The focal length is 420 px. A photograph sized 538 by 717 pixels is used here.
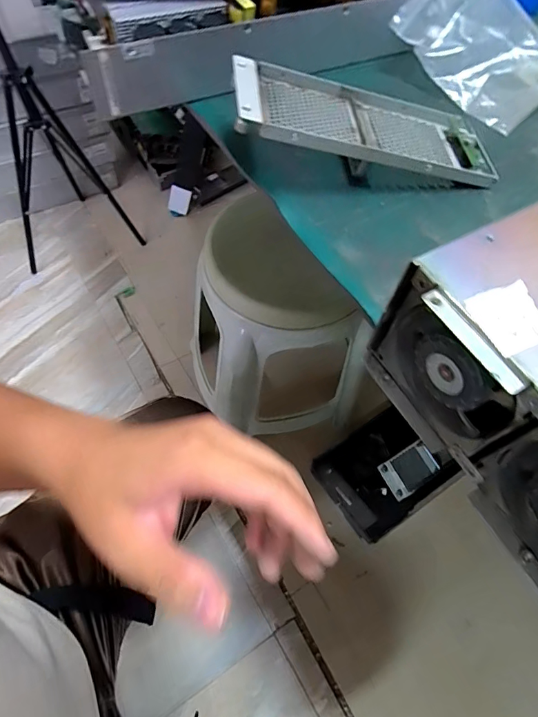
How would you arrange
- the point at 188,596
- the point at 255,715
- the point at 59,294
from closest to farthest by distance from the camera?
the point at 188,596 → the point at 255,715 → the point at 59,294

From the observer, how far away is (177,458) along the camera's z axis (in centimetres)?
19.7

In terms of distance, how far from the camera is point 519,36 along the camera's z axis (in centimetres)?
42.1

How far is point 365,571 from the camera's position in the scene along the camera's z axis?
2.844 ft

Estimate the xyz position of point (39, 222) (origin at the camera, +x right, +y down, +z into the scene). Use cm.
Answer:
(-69.7, -41.4, 127.6)

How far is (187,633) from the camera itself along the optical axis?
2.580ft

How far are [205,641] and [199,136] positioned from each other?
4.458ft

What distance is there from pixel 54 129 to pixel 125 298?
42.9 cm

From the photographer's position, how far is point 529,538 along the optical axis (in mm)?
216

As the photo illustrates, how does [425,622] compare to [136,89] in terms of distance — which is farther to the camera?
[425,622]

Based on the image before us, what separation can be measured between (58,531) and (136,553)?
1.169 feet

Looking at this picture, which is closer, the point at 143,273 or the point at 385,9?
the point at 385,9

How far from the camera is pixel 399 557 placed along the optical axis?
889mm

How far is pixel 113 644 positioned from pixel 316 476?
558 mm

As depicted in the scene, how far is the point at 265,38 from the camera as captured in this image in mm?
386

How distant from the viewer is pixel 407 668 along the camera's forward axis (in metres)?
0.809

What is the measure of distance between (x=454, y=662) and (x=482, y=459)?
2.764ft

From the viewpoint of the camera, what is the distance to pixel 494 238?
21.0 cm

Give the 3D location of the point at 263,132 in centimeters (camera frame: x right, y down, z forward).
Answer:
(-0.4, -16.1, 29.9)

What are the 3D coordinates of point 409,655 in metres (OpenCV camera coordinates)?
(0.274, 0.580, 0.821)

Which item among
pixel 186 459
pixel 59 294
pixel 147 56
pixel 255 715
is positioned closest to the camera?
pixel 186 459

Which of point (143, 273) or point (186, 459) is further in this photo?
point (143, 273)

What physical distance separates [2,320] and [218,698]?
101.0 cm
